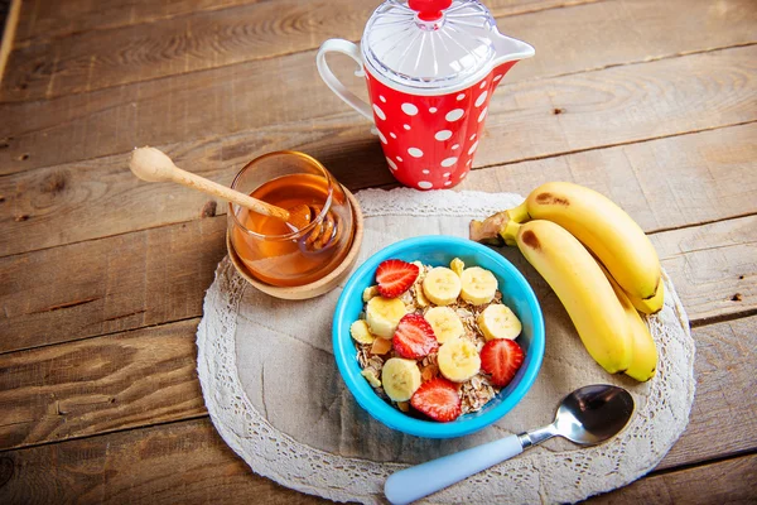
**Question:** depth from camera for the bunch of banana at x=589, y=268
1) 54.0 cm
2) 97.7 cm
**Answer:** 1)

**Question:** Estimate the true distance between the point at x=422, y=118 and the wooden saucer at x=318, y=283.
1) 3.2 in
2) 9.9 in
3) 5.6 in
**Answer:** 3)

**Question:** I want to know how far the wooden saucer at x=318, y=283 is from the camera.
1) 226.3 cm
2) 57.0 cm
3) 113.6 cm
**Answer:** 2)

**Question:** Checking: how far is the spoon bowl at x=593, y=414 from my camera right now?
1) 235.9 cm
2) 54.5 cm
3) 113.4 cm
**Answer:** 2)

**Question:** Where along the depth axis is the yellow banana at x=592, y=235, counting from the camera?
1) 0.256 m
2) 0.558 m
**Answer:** 2)

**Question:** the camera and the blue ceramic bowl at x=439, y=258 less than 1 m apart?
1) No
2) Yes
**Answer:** 2)

